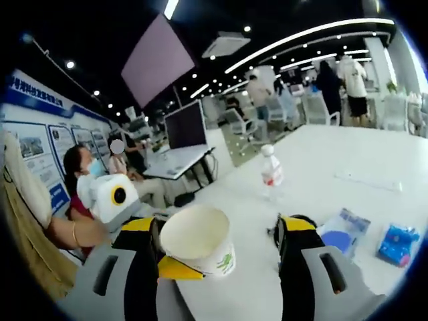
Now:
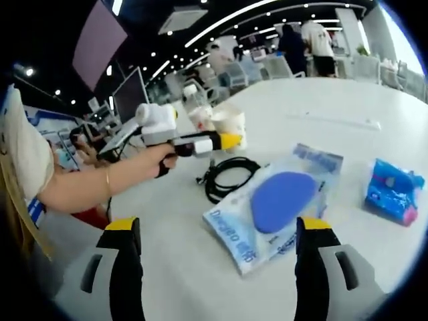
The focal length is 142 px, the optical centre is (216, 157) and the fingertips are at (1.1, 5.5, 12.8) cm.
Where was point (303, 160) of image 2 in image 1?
[345, 221]
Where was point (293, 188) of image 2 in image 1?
[337, 242]
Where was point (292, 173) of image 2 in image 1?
[337, 231]
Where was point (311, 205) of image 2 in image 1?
[345, 253]
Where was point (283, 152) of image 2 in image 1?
[331, 213]
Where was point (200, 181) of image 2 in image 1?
[270, 231]
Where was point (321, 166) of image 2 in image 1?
[356, 227]
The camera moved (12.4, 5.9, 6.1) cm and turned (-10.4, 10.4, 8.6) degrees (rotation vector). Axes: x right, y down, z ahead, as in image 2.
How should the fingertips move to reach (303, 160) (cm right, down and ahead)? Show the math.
Match in image 1: (345, 221)
Lens distortion: too large to triangulate
Depth ~ 20.9 cm
Right of the camera ~ 14.6 cm
Down from the camera ~ 0.4 cm
From the fingertips = (right, down, depth) - fingertips = (14.6, 0.4, 20.9) - (1.1, 5.5, 12.8) = (13.5, -5.1, 8.1) cm
Between the fingers? no
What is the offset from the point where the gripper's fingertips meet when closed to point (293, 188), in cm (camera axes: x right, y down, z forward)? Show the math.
Match in image 1: (337, 242)
Lens distortion: too large to triangulate
Depth ~ 17.8 cm
Right of the camera ~ 10.9 cm
Down from the camera ~ 4.3 cm
From the fingertips = (right, down, depth) - fingertips = (10.9, 4.3, 17.8) - (1.1, 5.5, 12.8) = (9.8, -1.2, 5.0) cm
Between the fingers? no
